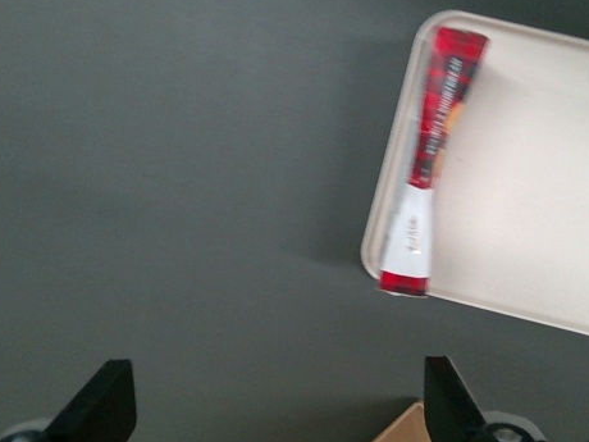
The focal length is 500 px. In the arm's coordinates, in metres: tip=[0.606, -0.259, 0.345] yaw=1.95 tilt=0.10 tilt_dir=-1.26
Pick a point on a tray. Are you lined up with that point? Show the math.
Tray: pixel (578, 196)
Where the gripper would land: (331, 202)
Gap right in the picture: about 0.233 m
Gap up in the picture: about 0.007 m
Picture right, in the arm's axes = (cos(yaw), sin(yaw)) = (cos(1.95), sin(1.95)) = (-0.370, 0.929)
Picture up, in the arm's axes = (-sin(yaw), cos(yaw)) = (-0.929, -0.370)
Move = gap right * picture right + gap up * picture up = 0.233 * (-0.370, 0.929) + 0.007 * (-0.929, -0.370) = (-0.093, 0.214) m
New position = tip + move = (0.606, -0.259) + (-0.093, 0.214) = (0.513, -0.045) m
Distance to move = sqrt((-0.093)^2 + 0.214^2) = 0.233 m
Lined up (within 0.02 m)? 0.233 >= 0.02, so no
